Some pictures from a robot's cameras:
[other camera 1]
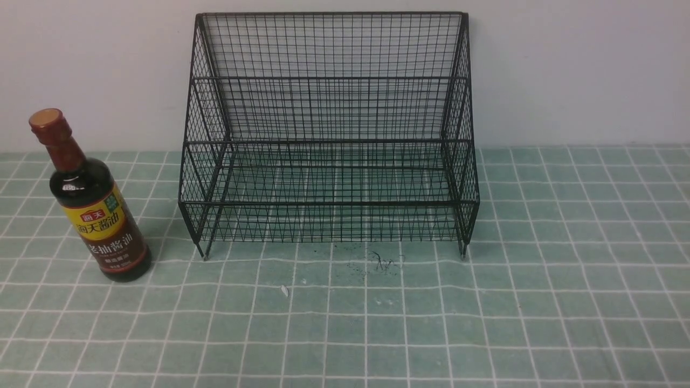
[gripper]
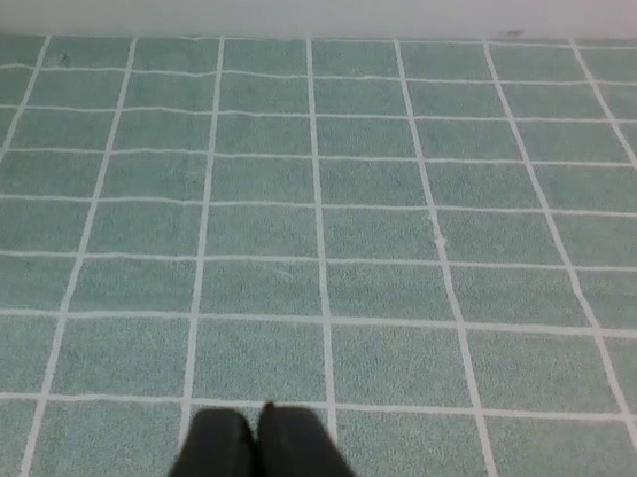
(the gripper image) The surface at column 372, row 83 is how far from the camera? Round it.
59 centimeters
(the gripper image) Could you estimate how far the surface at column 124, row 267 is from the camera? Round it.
44 centimeters
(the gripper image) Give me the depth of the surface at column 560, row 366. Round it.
41 centimeters
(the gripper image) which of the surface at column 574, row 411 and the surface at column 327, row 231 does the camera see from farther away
the surface at column 327, row 231
